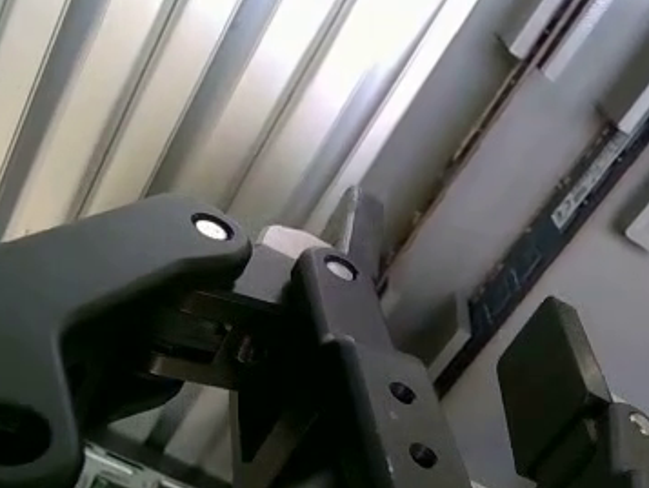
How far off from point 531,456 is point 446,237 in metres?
0.112

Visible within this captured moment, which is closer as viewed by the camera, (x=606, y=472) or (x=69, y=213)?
(x=606, y=472)

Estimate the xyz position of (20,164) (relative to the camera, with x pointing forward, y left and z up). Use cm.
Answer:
(24.2, 9.4, 2.4)

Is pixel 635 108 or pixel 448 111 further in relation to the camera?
pixel 448 111

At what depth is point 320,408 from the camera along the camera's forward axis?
3.68 inches

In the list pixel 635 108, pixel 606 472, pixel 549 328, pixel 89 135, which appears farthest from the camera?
pixel 89 135

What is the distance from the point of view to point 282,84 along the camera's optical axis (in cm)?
22.1

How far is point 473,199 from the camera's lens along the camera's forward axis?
222 mm

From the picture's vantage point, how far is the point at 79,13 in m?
0.220

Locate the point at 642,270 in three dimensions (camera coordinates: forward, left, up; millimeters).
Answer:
(226, -105, -8)

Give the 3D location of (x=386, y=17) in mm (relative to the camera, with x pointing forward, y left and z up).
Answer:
(209, -18, 64)

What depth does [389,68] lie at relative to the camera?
0.214m

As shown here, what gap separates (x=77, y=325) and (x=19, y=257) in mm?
11

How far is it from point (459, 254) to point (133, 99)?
4.32 inches

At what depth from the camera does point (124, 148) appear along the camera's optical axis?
9.27 inches

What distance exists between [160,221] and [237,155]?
0.429 feet

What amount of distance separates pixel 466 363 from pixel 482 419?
53mm

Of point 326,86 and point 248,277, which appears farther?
point 326,86

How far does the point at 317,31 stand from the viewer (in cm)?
21.3

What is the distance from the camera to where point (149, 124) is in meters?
0.231

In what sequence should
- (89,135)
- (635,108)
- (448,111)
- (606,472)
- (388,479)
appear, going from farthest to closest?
(89,135) → (448,111) → (635,108) → (606,472) → (388,479)

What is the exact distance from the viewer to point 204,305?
102mm

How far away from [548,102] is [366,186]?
0.199 ft
